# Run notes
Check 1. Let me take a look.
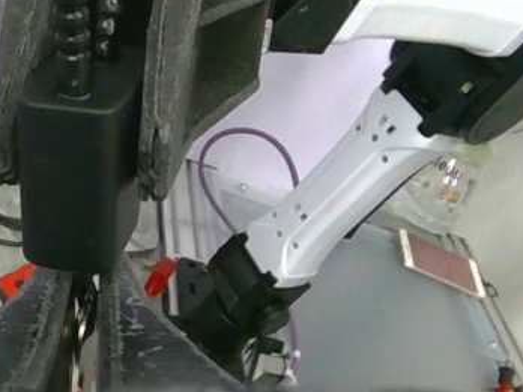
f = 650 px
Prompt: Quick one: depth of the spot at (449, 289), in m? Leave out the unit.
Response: 1.063

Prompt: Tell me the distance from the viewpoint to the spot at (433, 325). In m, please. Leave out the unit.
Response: 0.976

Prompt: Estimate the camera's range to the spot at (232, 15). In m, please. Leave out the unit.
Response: 0.164

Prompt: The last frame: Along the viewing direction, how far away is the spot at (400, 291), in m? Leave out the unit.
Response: 0.985

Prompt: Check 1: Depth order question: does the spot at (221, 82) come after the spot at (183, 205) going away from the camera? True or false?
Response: false

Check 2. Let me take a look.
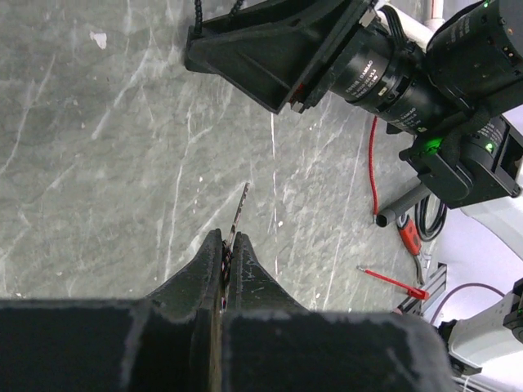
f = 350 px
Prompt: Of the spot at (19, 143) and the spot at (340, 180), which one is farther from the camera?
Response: spot at (340, 180)

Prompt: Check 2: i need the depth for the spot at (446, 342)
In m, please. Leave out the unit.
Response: 0.642

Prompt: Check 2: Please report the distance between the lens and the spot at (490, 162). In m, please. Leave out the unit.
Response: 0.284

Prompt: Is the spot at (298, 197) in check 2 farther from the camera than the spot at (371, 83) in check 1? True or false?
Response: false

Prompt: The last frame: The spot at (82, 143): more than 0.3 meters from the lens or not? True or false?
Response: false

